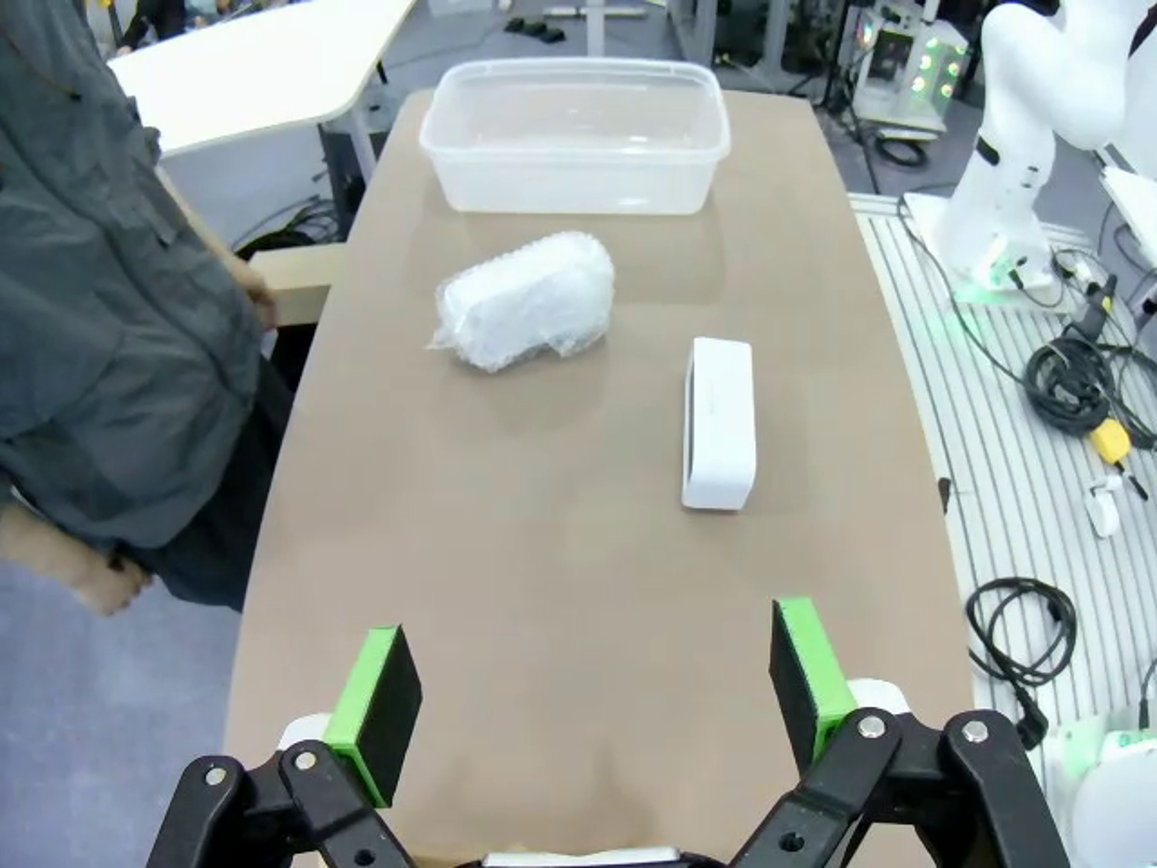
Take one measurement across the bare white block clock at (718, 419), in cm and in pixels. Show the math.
Physical size ≈ 14.1 cm
Edges: (718, 339), (718, 510)
Size in pixels = 510 − 339 = 171 px
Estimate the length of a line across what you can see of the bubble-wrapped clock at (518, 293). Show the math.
Physical size ≈ 9.1 cm
Edges: (505, 254), (537, 350)
Size in pixels = √((537 − 505)² + (350 − 254)²) = 101 px
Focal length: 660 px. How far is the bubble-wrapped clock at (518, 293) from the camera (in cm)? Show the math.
Depth = focal length × physical size ÷ size in pixels = 660 × 9.1 ÷ 101 = 59.5 cm
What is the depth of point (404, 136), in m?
0.802
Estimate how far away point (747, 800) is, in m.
0.413
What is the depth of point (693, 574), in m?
0.502
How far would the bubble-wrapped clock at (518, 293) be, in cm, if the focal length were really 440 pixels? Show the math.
Depth = focal length × physical size ÷ size in pixels = 440 × 9.1 ÷ 101 = 39.6 cm
